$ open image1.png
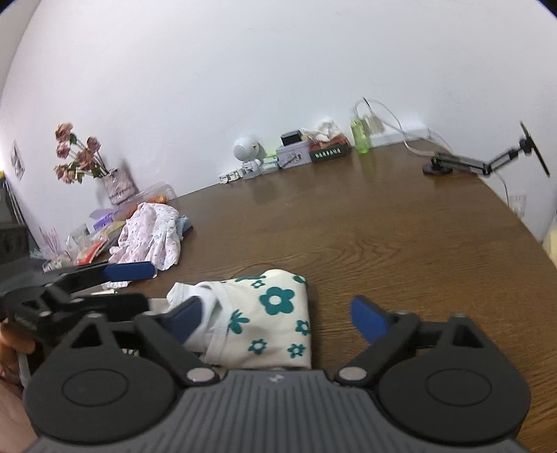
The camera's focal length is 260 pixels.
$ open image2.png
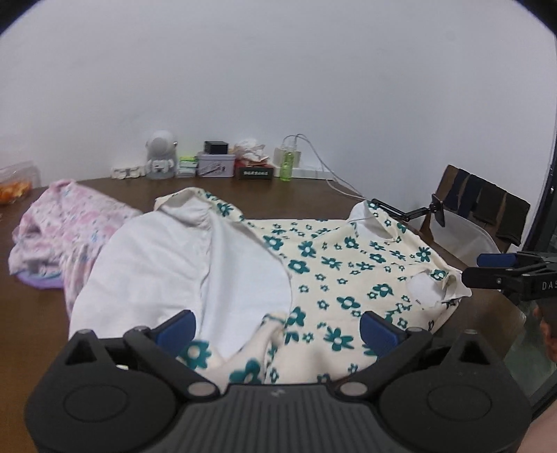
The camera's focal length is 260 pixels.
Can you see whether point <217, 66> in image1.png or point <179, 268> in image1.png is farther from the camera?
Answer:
Of point <217, 66> in image1.png and point <179, 268> in image1.png, the camera is farther from point <217, 66> in image1.png.
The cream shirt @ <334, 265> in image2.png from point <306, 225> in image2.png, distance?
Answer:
The cream shirt @ <334, 265> in image2.png and point <306, 225> in image2.png sit about 4.9 inches from each other.
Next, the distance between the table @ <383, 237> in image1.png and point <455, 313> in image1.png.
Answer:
Taking depth into account, the table @ <383, 237> in image1.png and point <455, 313> in image1.png are 5.6 inches apart.
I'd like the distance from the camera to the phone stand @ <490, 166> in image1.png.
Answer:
The phone stand @ <490, 166> in image1.png has a depth from the camera of 12.3 inches.
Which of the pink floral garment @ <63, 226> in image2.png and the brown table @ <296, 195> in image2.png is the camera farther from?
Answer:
Between the pink floral garment @ <63, 226> in image2.png and the brown table @ <296, 195> in image2.png, the more distant from the lens is the brown table.
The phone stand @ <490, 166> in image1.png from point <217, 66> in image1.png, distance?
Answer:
The Euclidean distance from the phone stand @ <490, 166> in image1.png to point <217, 66> in image1.png measures 31.7 inches.
